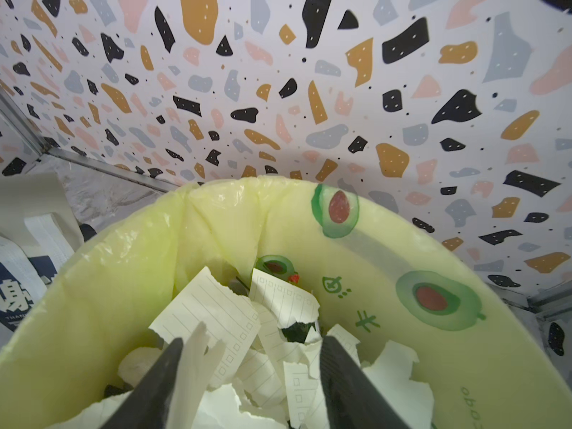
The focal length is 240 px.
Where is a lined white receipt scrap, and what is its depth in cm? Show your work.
Pixel: (291, 302)
Edge pixels: (250, 290), (316, 319)
Size in the image = √((316 − 250)² + (319 − 290)²) = 72 px
Physical size ≈ 6.9 cm
Depth = focal length × physical size / size in the image = 240 × 6.9 / 72 = 23.0 cm
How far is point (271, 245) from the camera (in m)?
0.22
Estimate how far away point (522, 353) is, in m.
0.12
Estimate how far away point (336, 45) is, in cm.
27.9
